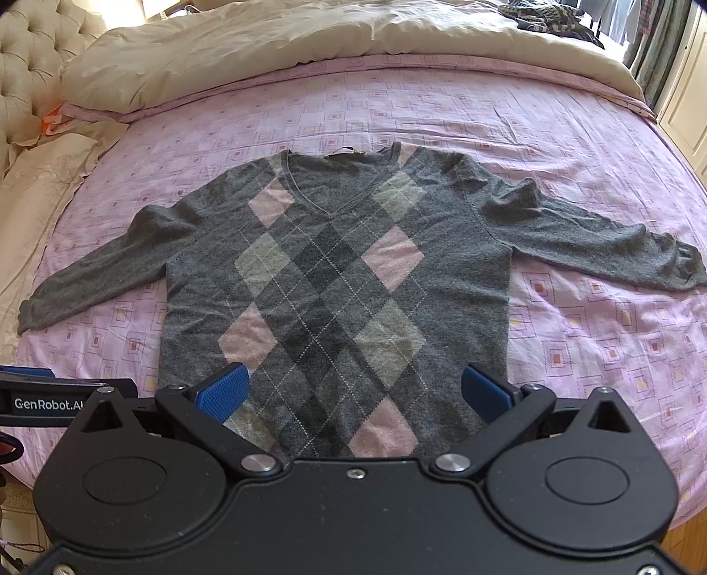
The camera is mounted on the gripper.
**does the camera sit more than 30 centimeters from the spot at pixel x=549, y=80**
Yes

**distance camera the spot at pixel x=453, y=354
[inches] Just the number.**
11.9

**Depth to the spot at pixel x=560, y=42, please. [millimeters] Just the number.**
545

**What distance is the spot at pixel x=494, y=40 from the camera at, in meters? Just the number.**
0.557

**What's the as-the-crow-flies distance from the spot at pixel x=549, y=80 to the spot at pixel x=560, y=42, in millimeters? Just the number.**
148

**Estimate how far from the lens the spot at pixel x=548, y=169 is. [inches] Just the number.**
16.6

